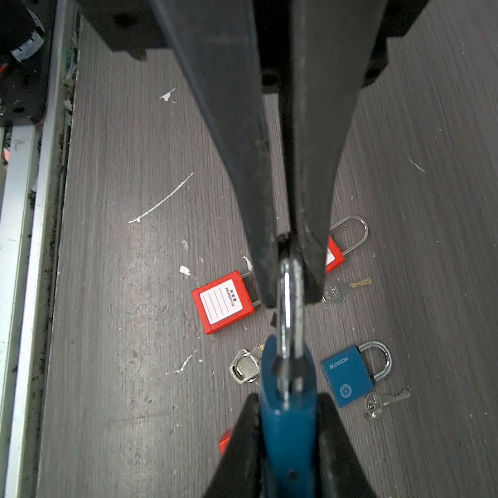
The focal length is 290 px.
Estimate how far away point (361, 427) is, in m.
0.25
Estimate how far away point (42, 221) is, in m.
0.28
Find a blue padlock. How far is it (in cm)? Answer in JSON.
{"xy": [351, 381], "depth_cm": 25.1}
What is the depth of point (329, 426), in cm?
7.3
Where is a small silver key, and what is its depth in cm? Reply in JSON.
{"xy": [377, 401], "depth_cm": 26.0}
